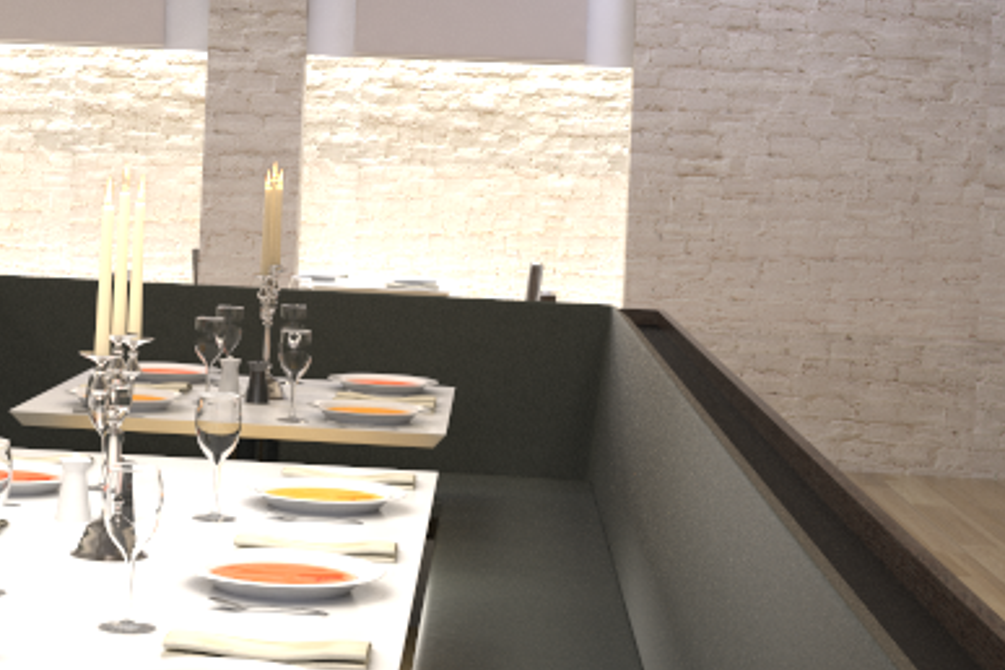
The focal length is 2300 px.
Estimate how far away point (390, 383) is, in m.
6.663
